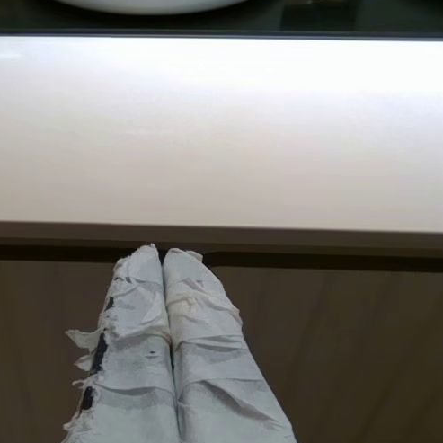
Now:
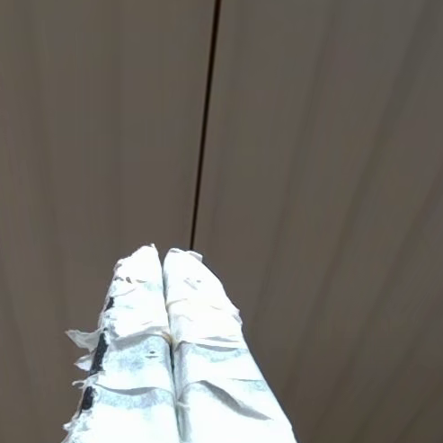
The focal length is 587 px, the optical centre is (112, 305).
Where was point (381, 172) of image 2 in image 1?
[299, 383]
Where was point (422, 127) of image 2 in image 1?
[323, 363]
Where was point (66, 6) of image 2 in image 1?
[90, 307]
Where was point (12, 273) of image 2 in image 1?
[43, 426]
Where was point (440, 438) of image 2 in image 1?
out of view
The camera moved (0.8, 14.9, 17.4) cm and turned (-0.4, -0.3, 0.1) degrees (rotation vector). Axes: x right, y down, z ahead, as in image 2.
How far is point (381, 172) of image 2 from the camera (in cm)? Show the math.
Same point in image 1: (299, 383)
Lens distortion: small
With the camera's turn undone = (299, 383) rotated by (0.4, 0.3, -0.1) degrees = (302, 379)
Shift in y = 379 − 172 = 207 px
Pixels from centre = 379 − 305 = 74 px
Depth = (focal length × move down − pixels from centre × move ahead) ÷ shift = (587 × 14.9 − 74 × 17.4) ÷ 207 = (8746.3 − 1287.6) ÷ 207 = 7458.7 ÷ 207 = 36.0 cm
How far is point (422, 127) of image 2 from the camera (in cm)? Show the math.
Same point in image 1: (323, 363)
Lens distortion: small
With the camera's turn undone = (323, 363) rotated by (0.4, 0.3, -0.1) degrees = (326, 359)
Shift in y = 359 − 127 = 232 px
Pixels from centre = 359 − 305 = 54 px
Depth = (focal length × move down − pixels from centre × move ahead) ÷ shift = (587 × 14.9 − 54 × 17.4) ÷ 232 = (8746.3 − 939.6) ÷ 232 = 7806.7 ÷ 232 = 33.6 cm
